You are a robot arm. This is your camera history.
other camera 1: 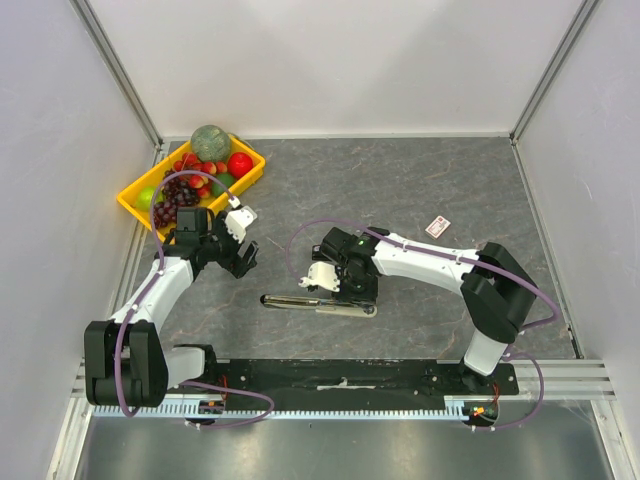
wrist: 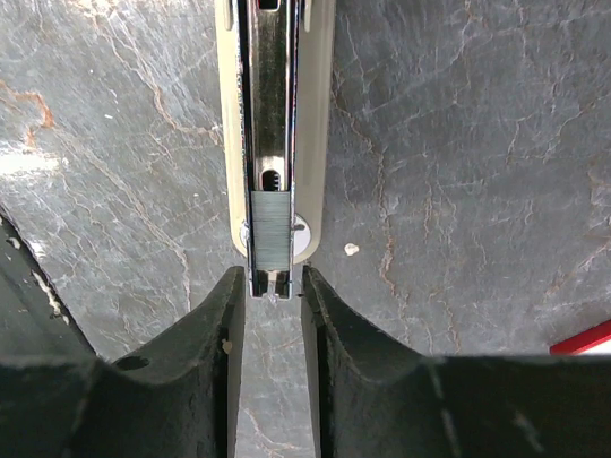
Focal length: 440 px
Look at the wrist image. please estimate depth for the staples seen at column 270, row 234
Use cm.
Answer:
about 14 cm
